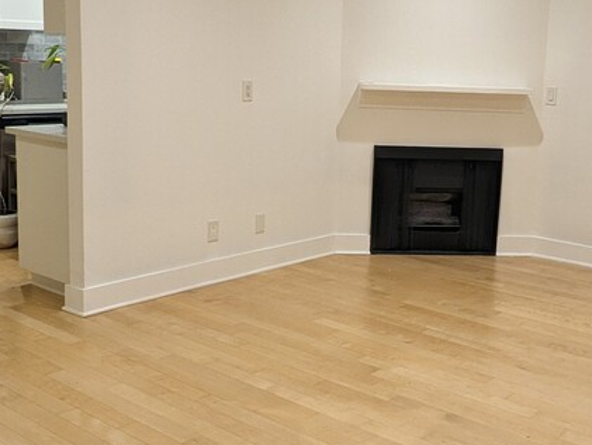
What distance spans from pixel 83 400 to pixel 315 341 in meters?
1.18

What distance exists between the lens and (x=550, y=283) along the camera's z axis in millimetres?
5071

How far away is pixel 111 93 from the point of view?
4.17 metres

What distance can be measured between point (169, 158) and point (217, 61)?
638mm

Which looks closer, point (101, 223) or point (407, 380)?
point (407, 380)

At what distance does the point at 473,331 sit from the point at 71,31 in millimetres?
2523

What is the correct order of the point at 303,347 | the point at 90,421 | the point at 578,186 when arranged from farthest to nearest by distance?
the point at 578,186 → the point at 303,347 → the point at 90,421

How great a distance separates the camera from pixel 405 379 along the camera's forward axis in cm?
355

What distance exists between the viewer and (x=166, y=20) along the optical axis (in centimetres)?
436

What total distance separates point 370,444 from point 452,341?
1.20 metres

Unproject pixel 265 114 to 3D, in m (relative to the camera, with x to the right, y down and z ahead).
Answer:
(-0.18, -0.68, 5.06)

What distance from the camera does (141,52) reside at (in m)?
4.26

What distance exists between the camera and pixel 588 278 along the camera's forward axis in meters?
5.22

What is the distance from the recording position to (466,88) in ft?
18.0

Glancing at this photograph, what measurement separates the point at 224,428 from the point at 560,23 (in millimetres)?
3815

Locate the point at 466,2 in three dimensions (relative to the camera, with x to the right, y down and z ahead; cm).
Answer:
(118, -152, 545)

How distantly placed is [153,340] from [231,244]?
3.85 feet

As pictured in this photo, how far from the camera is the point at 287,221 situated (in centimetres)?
538

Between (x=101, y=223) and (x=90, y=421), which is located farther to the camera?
(x=101, y=223)

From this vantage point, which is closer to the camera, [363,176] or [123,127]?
[123,127]

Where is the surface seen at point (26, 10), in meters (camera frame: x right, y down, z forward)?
(-2.01, -1.59, 6.13)

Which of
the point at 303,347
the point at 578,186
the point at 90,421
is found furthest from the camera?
the point at 578,186

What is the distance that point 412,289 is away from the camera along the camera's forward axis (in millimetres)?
4922
